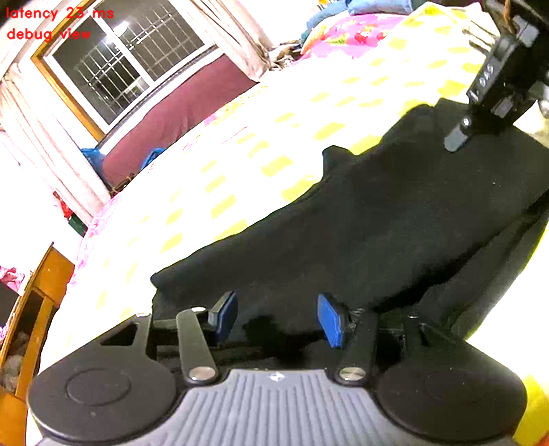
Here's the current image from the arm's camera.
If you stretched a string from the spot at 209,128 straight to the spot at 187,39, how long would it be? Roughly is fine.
Looks like 68 inches.
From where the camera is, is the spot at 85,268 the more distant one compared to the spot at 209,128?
no
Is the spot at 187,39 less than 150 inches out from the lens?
yes
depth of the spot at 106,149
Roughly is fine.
Looks like 76 inches.
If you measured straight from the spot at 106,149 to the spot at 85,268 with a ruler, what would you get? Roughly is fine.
69 inches
